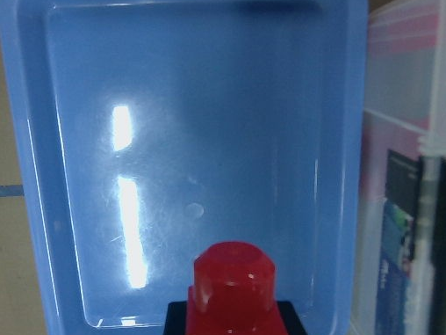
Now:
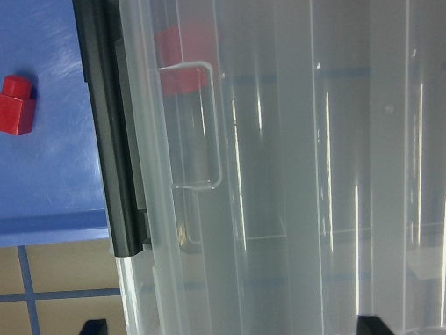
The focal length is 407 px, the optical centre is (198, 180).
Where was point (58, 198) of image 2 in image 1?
hidden
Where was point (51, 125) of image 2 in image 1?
[213, 222]
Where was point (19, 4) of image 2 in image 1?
[194, 79]
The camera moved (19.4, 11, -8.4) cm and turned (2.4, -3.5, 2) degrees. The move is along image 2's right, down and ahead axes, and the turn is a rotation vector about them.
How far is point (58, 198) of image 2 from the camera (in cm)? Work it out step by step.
Same point in image 1: hidden, so can't triangulate
Depth ≈ 45.6 cm
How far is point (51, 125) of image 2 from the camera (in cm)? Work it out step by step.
Same point in image 1: (213, 222)
Lens distortion: small
Corrected for the turn = (213, 222) rotated by (-2.4, 3.5, -2) degrees = (240, 239)
Disparity in x = 240 − 51 = 189 px
Pixels from centre = 240 − 198 = 42 px
Depth = (focal length × move right − pixels from centre × move ahead) ÷ disparity = (407 × 19.4 − 42 × (-8.4)) ÷ 189 = (7895.8 − (-352.8)) ÷ 189 = 8248.6 ÷ 189 = 43.6 cm
